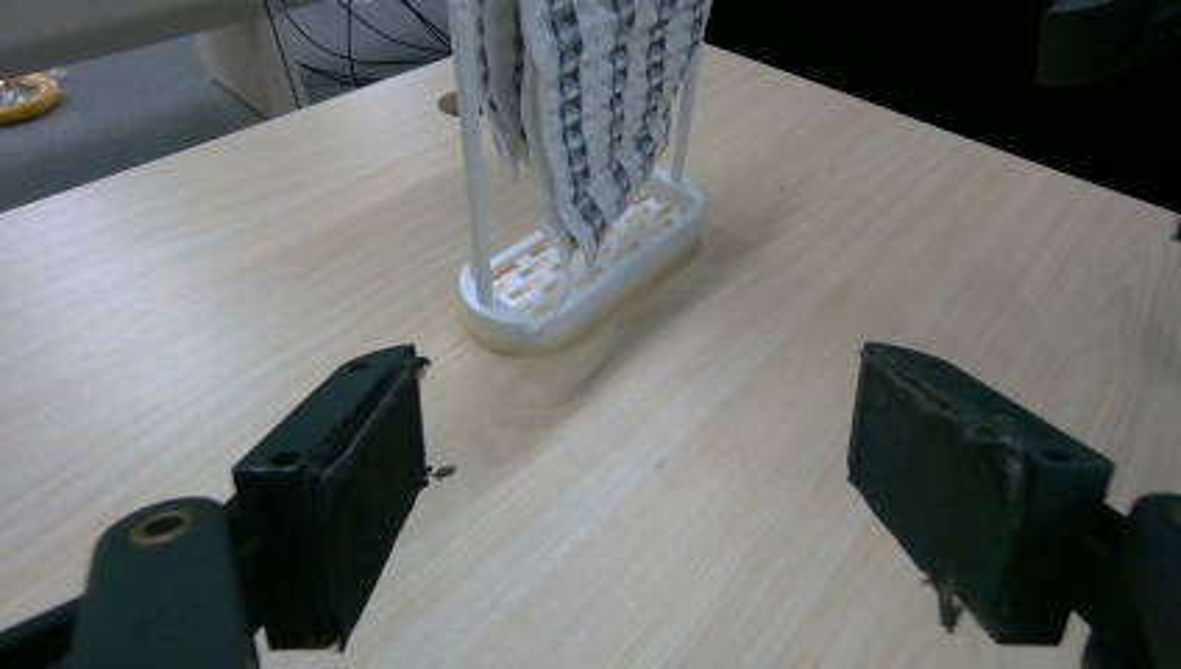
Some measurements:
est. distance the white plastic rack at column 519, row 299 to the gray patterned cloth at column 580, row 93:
0.118 m
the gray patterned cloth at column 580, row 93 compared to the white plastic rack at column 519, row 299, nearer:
the gray patterned cloth
